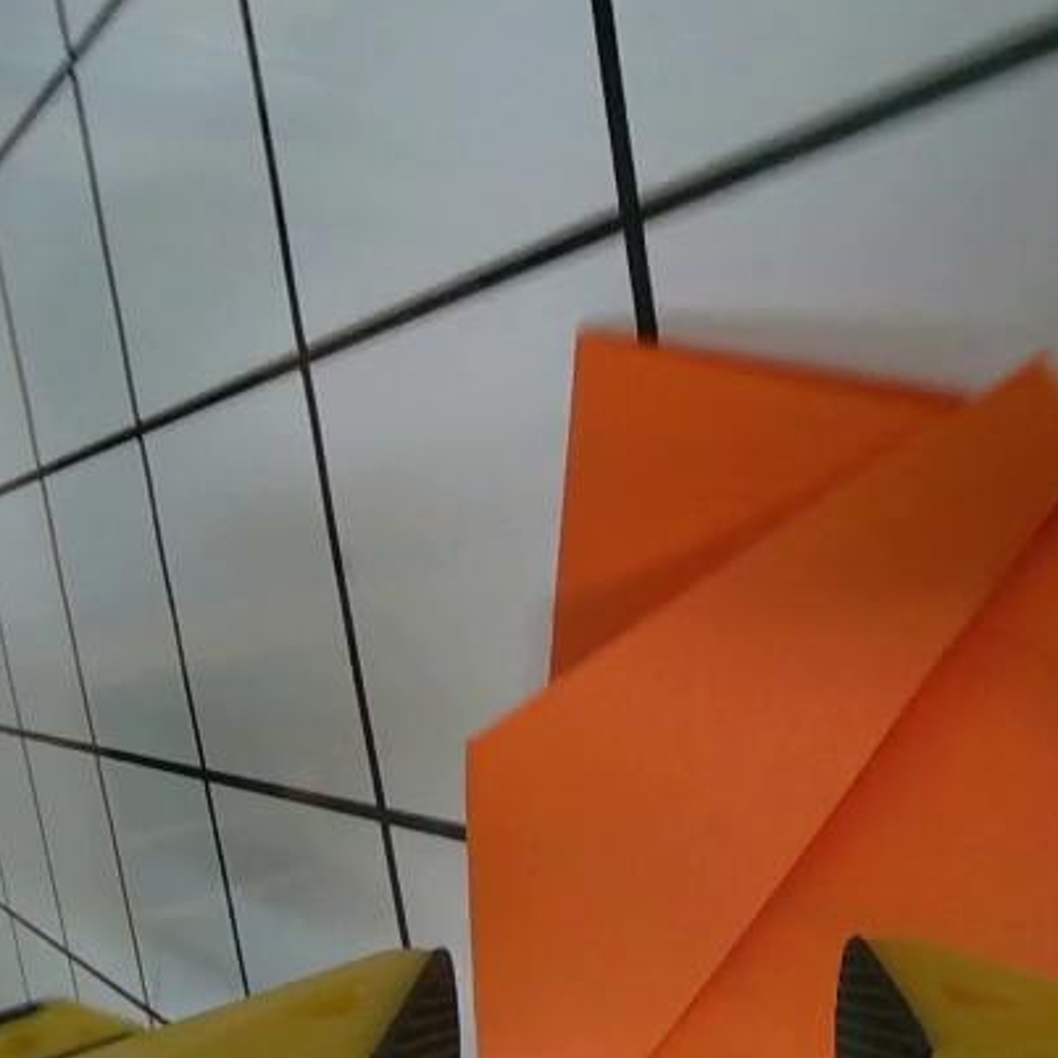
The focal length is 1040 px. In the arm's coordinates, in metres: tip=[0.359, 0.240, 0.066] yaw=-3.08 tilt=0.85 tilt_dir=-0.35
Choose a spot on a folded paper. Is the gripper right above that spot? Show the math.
Folded paper: pixel (838, 788)
Going straight down, the gripper lands at: (946, 842)
Error right in the image ≈ -0.013 m
Error up in the image ≈ 0.005 m
Image right, in the arm's axes = (cos(yaw), sin(yaw)) = (cos(-3.08), sin(-3.08)) = (-0.998, -0.062)
Image up, in the arm's axes = (-sin(yaw), cos(yaw)) = (0.062, -0.998)
Move = error right × image right + error up × image up = -0.013 × (-0.998, -0.062) + 0.005 × (0.062, -0.998) = (0.013, -0.004) m
Target = tip + move = (0.359, 0.240) + (0.013, -0.004) = (0.372, 0.236) m
Distance to move = √(0.013² + (-0.004)²) = 0.014 m
Lined up (within 0.02 m)? 0.014 < 0.02, so yes
